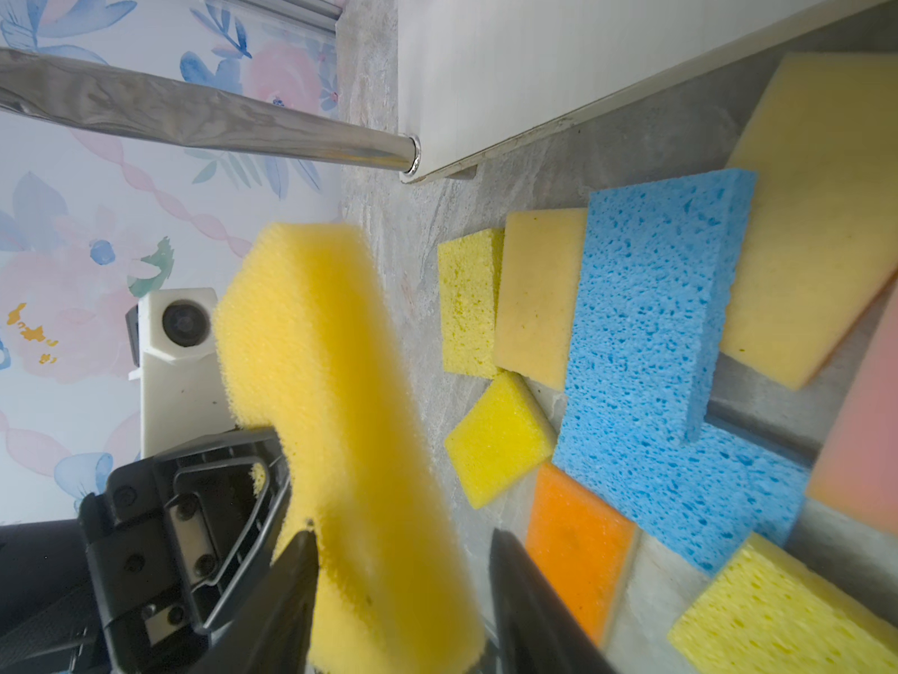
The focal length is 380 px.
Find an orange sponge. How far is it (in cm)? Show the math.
Pixel: (582, 539)
Opposite edges: (527, 539), (627, 572)
Apparent size = √((627 − 527)² + (572 − 539)²) = 105 px
Actual size ≈ 7.0 cm
Distance from the camera = focal length × actual size ÷ apparent size = 380 × 7.0 ÷ 105 = 25.3 cm
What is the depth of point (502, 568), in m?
0.08
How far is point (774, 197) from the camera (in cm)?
16.3
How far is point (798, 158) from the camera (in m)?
0.16
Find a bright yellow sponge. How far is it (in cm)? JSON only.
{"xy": [470, 256], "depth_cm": 34.0}
